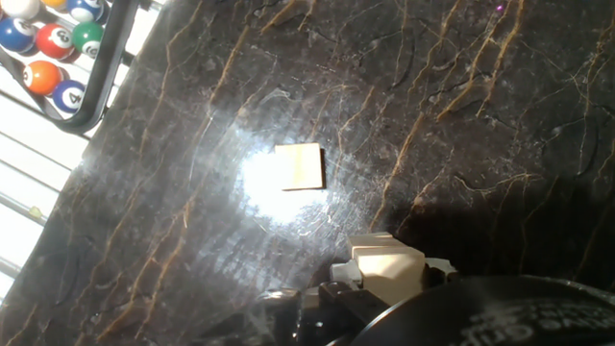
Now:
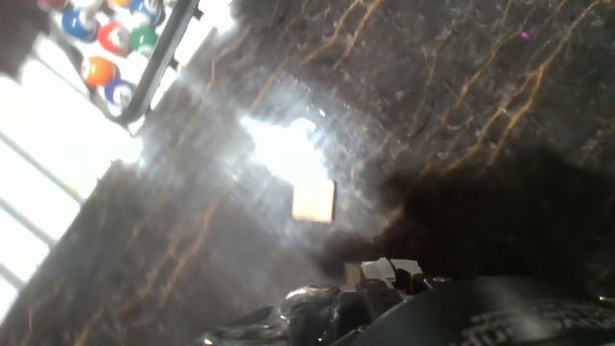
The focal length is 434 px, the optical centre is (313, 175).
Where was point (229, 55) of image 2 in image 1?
[182, 36]
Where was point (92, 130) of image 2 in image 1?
[48, 141]
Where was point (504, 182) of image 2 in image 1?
[507, 116]
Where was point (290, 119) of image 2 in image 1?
[262, 91]
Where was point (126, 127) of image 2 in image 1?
[82, 134]
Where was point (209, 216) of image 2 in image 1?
[187, 212]
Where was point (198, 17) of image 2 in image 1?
[146, 7]
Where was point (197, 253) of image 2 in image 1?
[180, 256]
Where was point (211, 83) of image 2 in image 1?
[169, 69]
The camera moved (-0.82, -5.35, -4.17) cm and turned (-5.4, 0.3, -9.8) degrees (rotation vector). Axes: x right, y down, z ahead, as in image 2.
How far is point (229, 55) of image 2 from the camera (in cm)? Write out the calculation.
Match in image 1: (182, 36)
Lens distortion: small
Corrected for the turn = (182, 36) rotated by (5.4, -0.3, 9.8) degrees = (205, -32)
Shift in y = -32 - 55 = -87 px
Pixels from centre = -32 - 175 = -207 px
Depth = (focal length × move down - pixels from centre × move ahead) / shift = (434 × (-5.35) - (-207) × (-4.17)) / (-87) = (-2321.9 - 863.19) / (-87) = -3185.09 / (-87) = 36.6 cm
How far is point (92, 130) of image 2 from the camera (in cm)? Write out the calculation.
Match in image 1: (48, 141)
Lens distortion: small
Corrected for the turn = (48, 141) rotated by (5.4, -0.3, 9.8) degrees = (54, 53)
Shift in y = 53 - 130 = -77 px
Pixels from centre = 53 - 175 = -122 px
Depth = (focal length × move down - pixels from centre × move ahead) / shift = (434 × (-5.35) - (-122) × (-4.17)) / (-77) = (-2321.9 - 508.74) / (-77) = -2830.64 / (-77) = 36.8 cm
